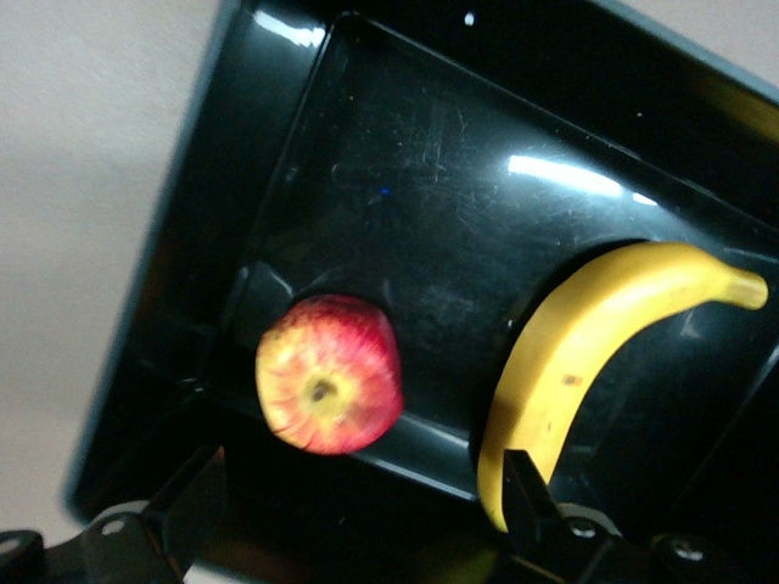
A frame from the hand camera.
- Suppose the picture were reflected as in a mirror. Where would the banana near [584, 353] sit relative to the gripper, left or right?
= left
- Suppose a pointer is wrongly resting on the banana near [584, 353] instead of the apple near [330, 374]. To fix it, should it slide left or right in the picture?
= left
